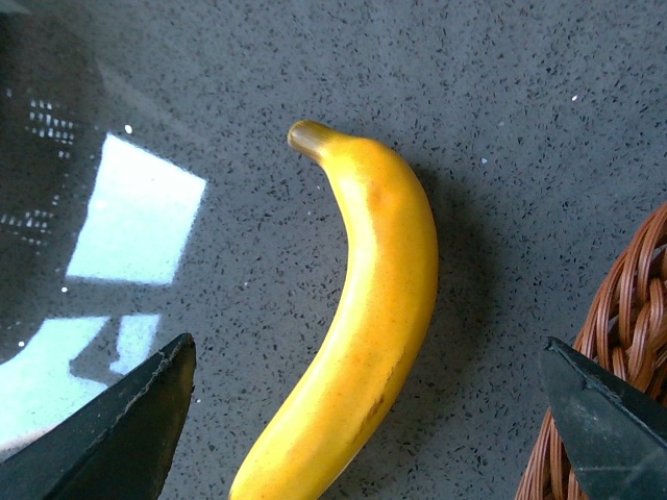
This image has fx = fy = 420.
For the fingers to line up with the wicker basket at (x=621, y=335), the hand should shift 3 in to the right.
